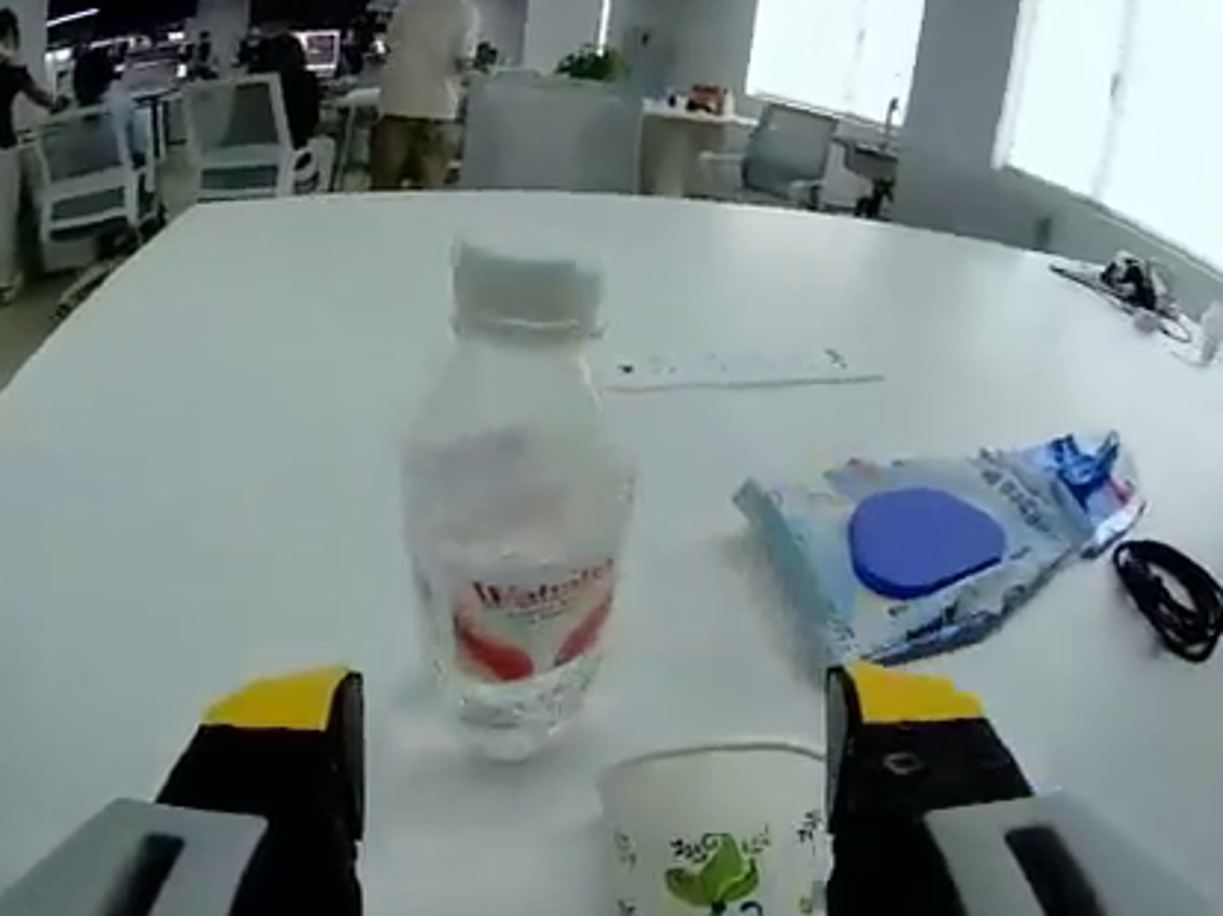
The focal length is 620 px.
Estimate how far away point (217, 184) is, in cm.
213.5
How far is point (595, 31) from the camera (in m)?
5.096
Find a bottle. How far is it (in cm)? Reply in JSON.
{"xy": [521, 489], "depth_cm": 13.3}
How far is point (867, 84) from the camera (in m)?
3.102
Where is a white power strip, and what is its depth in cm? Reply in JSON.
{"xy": [802, 364], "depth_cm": 50.1}
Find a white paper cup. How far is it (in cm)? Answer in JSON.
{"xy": [716, 828], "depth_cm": 12.7}
